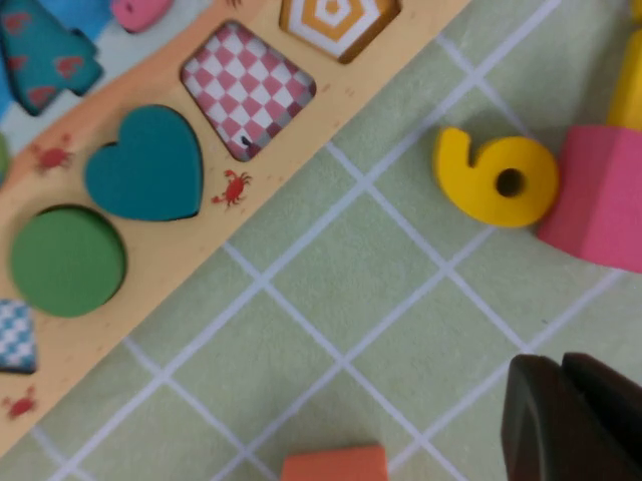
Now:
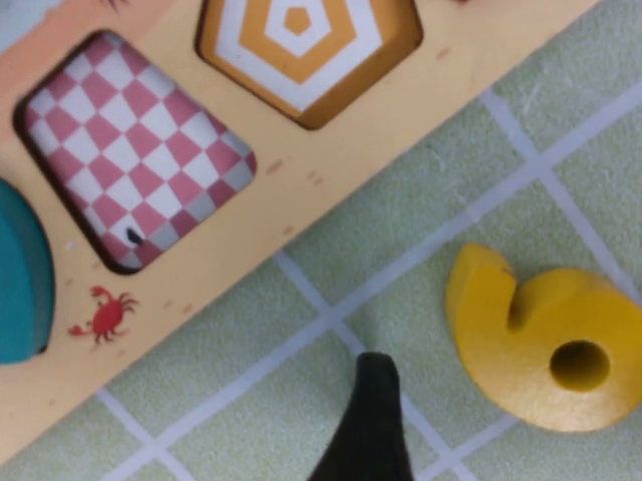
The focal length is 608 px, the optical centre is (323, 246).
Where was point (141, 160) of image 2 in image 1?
[249, 95]
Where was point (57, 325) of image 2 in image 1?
[205, 196]
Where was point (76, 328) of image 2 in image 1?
[216, 197]
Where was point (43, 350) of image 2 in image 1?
[196, 213]
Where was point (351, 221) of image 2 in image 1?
[371, 121]
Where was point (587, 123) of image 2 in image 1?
[498, 49]
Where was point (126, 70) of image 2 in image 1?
[239, 43]
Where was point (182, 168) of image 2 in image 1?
[272, 97]
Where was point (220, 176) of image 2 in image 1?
[293, 100]
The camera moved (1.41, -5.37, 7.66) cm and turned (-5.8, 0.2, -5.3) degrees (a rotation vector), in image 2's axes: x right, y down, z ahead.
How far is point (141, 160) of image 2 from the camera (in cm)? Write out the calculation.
Same point in image 1: (249, 95)
Lens distortion: small
With the camera's turn undone = (249, 95) rotated by (5.8, -0.2, 5.3) degrees = (262, 21)
Disparity in y = 21 - 160 = -139 px
Pixels from centre = 21 - 246 = -225 px
Depth = (focal length * move down - pixels from centre * move ahead) / disparity = (608 * (-5.37) - (-225) * 7.66) / (-139) = (-3264.96 - (-1723.5)) / (-139) = -1541.46 / (-139) = 11.1 cm
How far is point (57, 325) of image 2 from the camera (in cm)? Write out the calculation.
Same point in image 1: (205, 196)
Lens distortion: small
With the camera's turn undone = (205, 196) rotated by (5.8, -0.2, 5.3) degrees = (209, 122)
Disparity in y = 122 - 325 = -203 px
Pixels from centre = 122 - 246 = -124 px
Depth = (focal length * move down - pixels from centre * move ahead) / disparity = (608 * (-5.37) - (-124) * 7.66) / (-203) = (-3264.96 - (-949.84)) / (-203) = -2315.12 / (-203) = 11.4 cm
